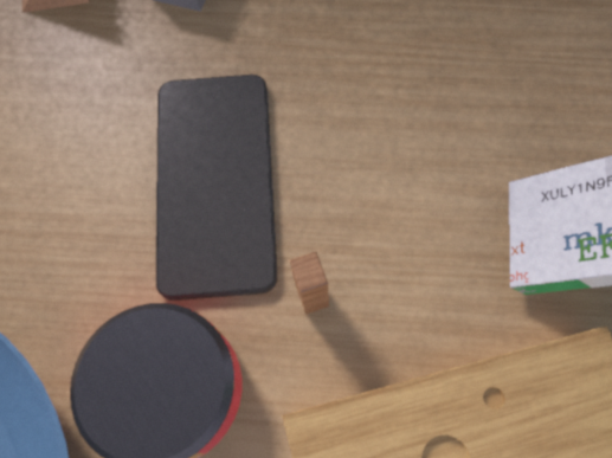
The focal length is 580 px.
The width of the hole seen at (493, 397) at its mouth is 1 cm.
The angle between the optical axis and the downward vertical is 21 degrees.
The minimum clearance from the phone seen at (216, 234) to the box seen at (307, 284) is 1 cm.
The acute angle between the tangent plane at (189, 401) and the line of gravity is 90 degrees.
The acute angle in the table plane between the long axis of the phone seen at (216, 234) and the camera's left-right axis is 86 degrees.
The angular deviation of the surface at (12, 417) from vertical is 59 degrees.
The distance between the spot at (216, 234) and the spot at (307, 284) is 8 cm.
